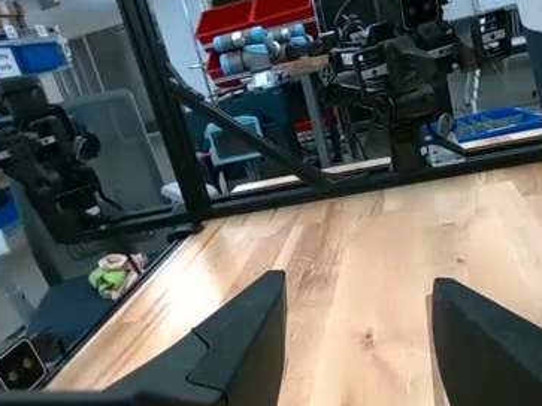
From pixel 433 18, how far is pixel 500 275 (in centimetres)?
31.2

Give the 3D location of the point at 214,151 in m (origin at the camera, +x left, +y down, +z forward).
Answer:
(0.300, -0.279, 2.677)

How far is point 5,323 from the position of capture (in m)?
2.85

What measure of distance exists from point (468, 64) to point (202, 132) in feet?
7.37

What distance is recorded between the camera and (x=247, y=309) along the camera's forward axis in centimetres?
8.4

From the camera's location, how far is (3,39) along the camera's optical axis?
3702 millimetres

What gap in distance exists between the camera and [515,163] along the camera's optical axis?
2.245 feet

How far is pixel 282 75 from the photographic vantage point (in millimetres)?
2626

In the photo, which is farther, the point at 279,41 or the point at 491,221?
the point at 279,41

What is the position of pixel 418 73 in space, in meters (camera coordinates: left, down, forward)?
(-0.167, -0.145, 0.533)

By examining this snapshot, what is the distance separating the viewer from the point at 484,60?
1.751ft

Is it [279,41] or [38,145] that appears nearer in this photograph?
[38,145]

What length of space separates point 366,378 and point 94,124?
1496 mm

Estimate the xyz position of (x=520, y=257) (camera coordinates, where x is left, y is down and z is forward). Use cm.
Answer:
(-24.5, 5.3, 45.2)

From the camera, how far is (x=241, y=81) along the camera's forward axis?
2.64 metres

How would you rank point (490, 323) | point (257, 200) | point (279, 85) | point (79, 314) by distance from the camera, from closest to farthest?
point (490, 323) → point (257, 200) → point (79, 314) → point (279, 85)

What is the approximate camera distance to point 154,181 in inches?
65.97

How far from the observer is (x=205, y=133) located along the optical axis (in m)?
2.66

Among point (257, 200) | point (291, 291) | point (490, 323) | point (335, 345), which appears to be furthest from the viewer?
point (257, 200)

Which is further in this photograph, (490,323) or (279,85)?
(279,85)

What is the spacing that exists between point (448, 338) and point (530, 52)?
244mm

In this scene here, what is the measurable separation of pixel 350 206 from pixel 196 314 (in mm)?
290

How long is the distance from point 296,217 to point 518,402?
2.180ft
